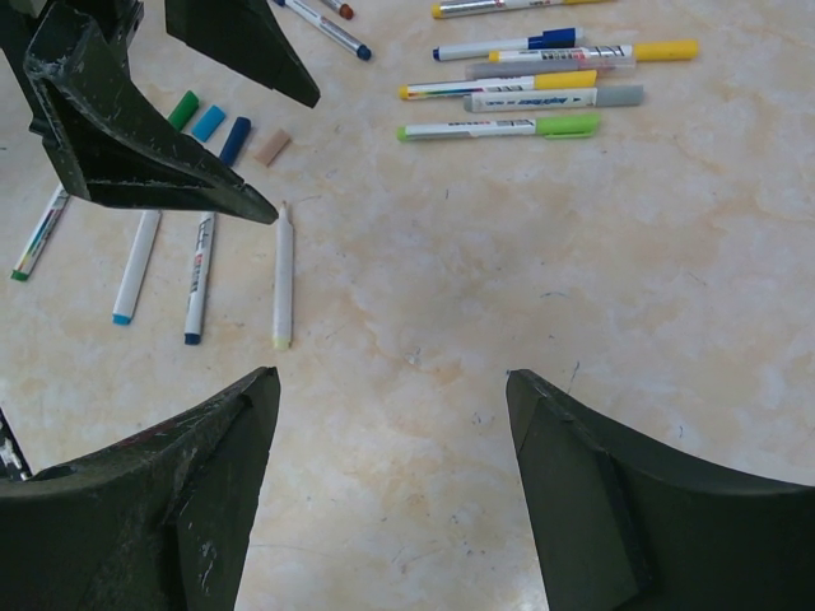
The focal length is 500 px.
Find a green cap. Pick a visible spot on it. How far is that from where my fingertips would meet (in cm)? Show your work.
Where the fingertips would meet: at (394, 377), depth ≈ 14.9 cm
Green cap: at (573, 126), depth ≈ 34.0 cm
Forward = object depth - fingertip depth = 34.0 - 14.9 = 19.1 cm
Right of the fingertips ≈ 11.8 cm
Down from the fingertips ≈ -14.6 cm
Straight-line distance = √(forward² + right² + down²) = √(19.1² + 11.8² + (-14.6)²) = 26.8 cm
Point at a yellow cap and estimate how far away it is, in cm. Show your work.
Position in the image: (675, 50)
Edge pixels: (634, 54), (698, 48)
Span in pixels = √((698 - 634)² + (54 - 48)²) = 64 px
Physical span ≈ 4.1 cm
Depth = focal length · physical span / span in pixels = 500 · 4.1 / 64 = 32.0 cm
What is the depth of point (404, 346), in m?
0.33
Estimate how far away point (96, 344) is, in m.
0.38
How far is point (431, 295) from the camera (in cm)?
33.8
